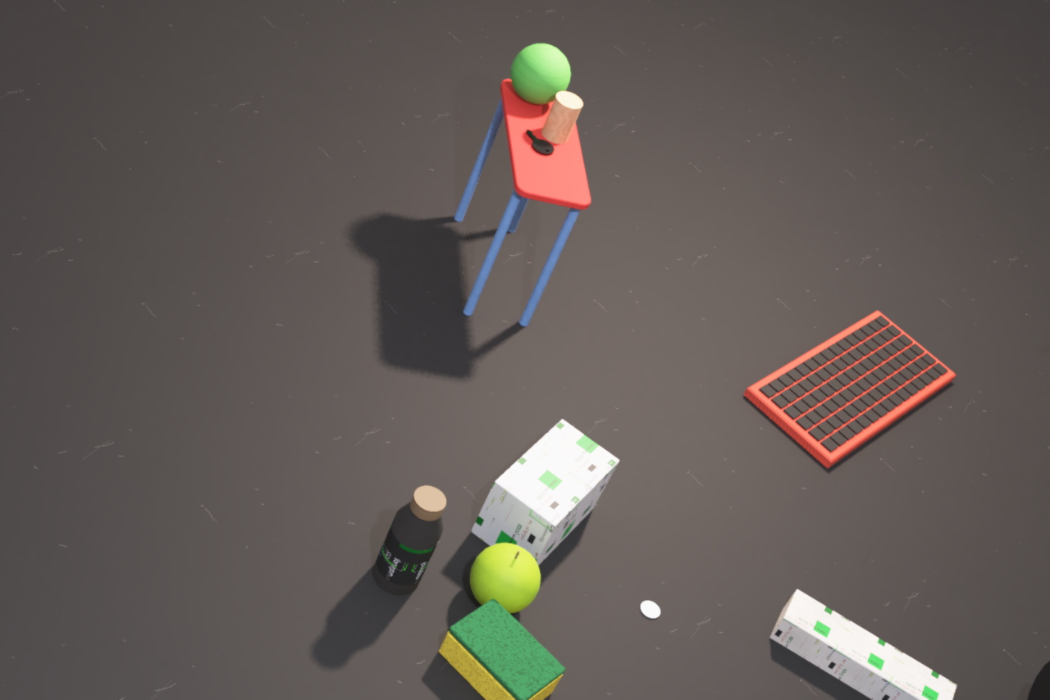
Of the ball at <540, 73> and the bottle at <410, 543>, which has the smaller depth? Tell me briefly. The bottle is closest.
Report the depth value at the box at <545, 493>. Measure in meters. Tell me briefly. About 1.53 m from the camera.
Looking at this photo, what's the depth of the key at <540, 145> in meters? Tell me briefly. It's 1.74 m away.
I need to know which of the point at <147, 606> and the point at <357, 422> is farther from the camera. Tell me briefly. I'd go with the point at <357, 422>.
does the point at <927, 511> exceed 4 m in distance from the camera
Write 1 for yes and 0 for no. 0
How far does the point at <233, 511> lie from the point of view of this shot in meters? Tell me briefly. 1.49 m.
Compute the depth of the point at <493, 693> in camera coordinates. Measure in meters. Tell me briefly. I'd say 1.42 m.
